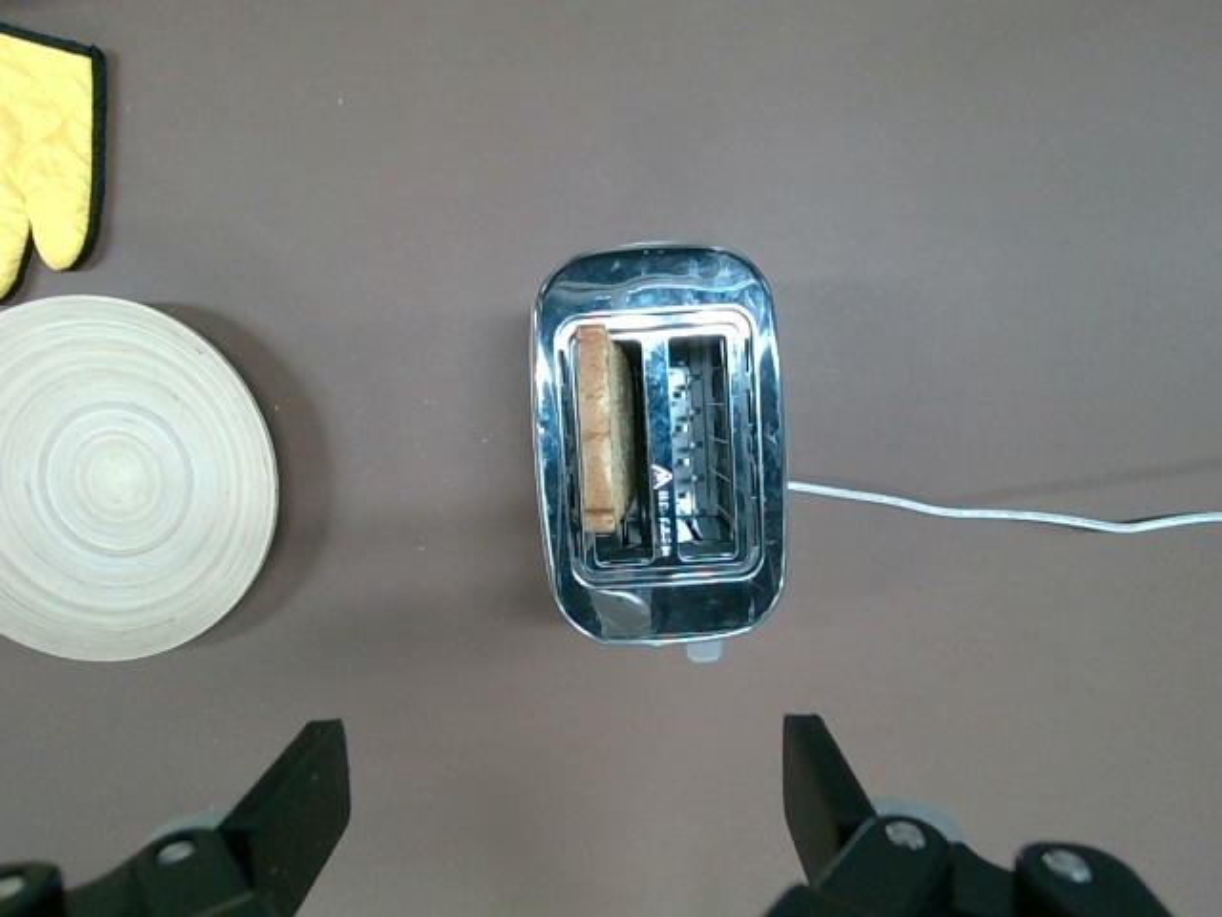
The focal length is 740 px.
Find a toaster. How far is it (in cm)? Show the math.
Pixel: (655, 363)
Edge pixels: (650, 243), (668, 642)
Size in pixels = sqrt((668 - 650)**2 + (642 - 243)**2) = 399 px
Actual size ~ 24.7 cm
Depth = focal length * actual size / size in pixels = 740 * 24.7 / 399 = 45.8 cm
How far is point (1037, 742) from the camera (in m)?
0.656
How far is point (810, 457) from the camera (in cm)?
63.4
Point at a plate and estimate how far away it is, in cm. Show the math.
Pixel: (138, 459)
Edge pixels: (138, 304), (138, 656)
Size in pixels = 656 - 304 = 352 px
Actual size ~ 29.4 cm
Depth = focal length * actual size / size in pixels = 740 * 29.4 / 352 = 61.8 cm
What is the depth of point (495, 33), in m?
0.604
